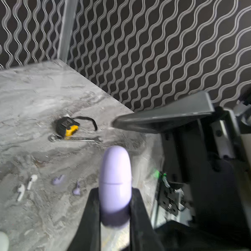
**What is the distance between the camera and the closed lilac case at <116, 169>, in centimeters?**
8

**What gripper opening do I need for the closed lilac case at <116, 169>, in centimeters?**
2

